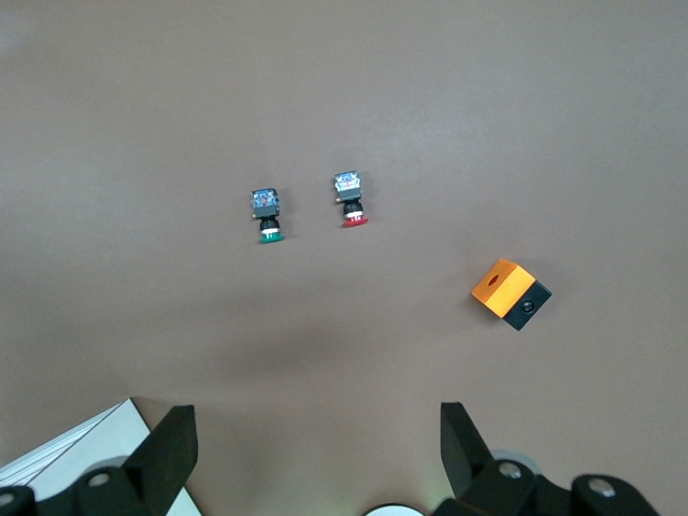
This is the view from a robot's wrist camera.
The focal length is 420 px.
Prompt: In this photo, does point (x=404, y=426) lie less than 20 in from the point the shot was taken from?
Response: No

Prompt: Point (x=270, y=41) vs point (x=248, y=491): is the first one farther from the camera?
Response: No

Prompt: Depth estimate for point (x=37, y=117), please. A rough figure will do.
Response: 25 in

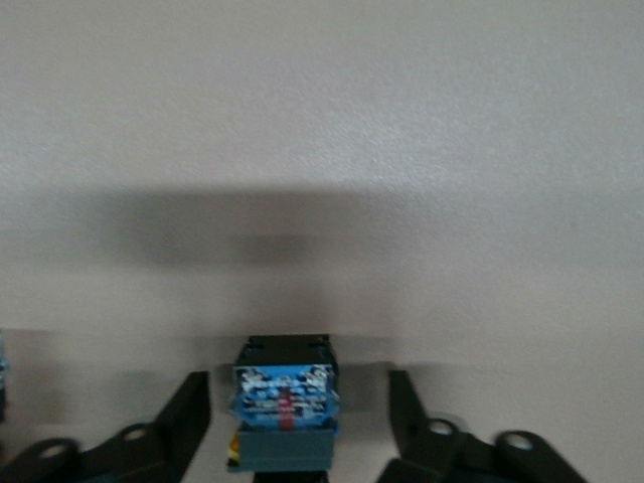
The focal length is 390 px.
Prompt: In this photo, does point (x=30, y=31) lie less than 2 in from the point the shot was taken from?
Response: No

Prompt: Depth estimate for point (x=485, y=256), please. A rough figure will do.
Response: 6 in

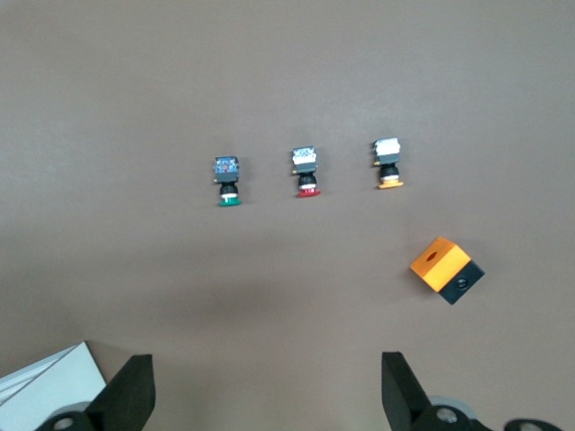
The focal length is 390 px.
Prompt: In this photo, does point (x=219, y=105) lie less than 14 in from the point the shot was taken from?
Response: No

Prompt: Depth estimate for point (x=463, y=318), please. A rough figure will do.
Response: 26 in

